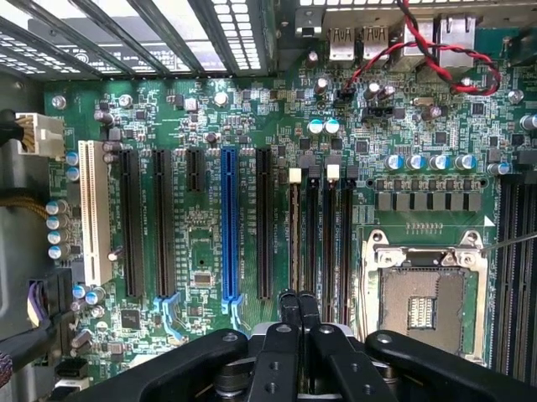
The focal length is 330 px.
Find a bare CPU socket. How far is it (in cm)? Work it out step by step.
Position in the image: (424, 301)
Edge pixels: (364, 295), (486, 296)
Size in pixels = sqrt((486 - 364)^2 + (296 - 295)^2) = 122 px
Physical size: about 7.3 cm
Depth = focal length * physical size / size in pixels = 330 * 7.3 / 122 = 19.7 cm
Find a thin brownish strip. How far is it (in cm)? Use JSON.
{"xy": [294, 235], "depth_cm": 19.9}
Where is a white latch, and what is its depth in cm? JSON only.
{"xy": [294, 177], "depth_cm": 17.9}
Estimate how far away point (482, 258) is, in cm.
19.4
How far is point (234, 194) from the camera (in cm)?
19.2
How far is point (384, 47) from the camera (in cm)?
17.4
